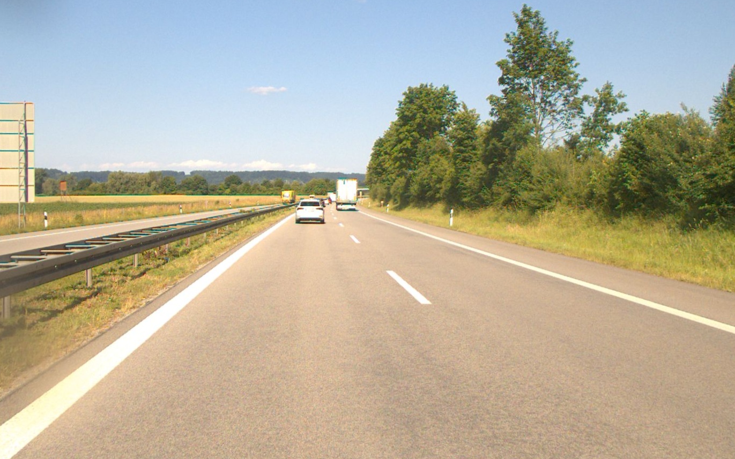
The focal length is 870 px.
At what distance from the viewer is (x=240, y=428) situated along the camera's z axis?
5861 mm

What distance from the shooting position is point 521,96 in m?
54.7

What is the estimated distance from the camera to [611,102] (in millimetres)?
50758

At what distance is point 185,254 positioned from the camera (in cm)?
2172

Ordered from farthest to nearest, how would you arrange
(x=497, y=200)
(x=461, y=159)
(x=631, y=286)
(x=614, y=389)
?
1. (x=461, y=159)
2. (x=497, y=200)
3. (x=631, y=286)
4. (x=614, y=389)

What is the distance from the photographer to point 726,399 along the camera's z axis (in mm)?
7049

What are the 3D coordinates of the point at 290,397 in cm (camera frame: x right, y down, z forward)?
(-60, 124, 673)

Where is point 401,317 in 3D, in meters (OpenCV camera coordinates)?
(0.45, 1.09, 11.34)

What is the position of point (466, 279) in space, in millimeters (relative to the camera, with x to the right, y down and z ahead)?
(1951, 939, 17258)

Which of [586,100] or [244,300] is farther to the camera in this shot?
[586,100]

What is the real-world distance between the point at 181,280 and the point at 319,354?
796cm

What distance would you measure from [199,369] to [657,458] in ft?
13.3

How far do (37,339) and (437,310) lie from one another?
5487 millimetres

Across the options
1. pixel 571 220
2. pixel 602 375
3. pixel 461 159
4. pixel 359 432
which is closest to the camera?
pixel 359 432

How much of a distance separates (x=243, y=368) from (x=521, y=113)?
46313mm

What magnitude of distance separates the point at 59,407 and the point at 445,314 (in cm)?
647

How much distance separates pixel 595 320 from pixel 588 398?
4781 millimetres

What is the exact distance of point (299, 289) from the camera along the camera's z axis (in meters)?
14.7

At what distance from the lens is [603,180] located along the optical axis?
118 ft

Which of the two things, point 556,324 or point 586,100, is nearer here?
point 556,324

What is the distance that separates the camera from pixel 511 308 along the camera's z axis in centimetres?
1265

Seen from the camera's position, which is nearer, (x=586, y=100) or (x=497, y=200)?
(x=586, y=100)

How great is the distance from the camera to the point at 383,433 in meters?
5.81
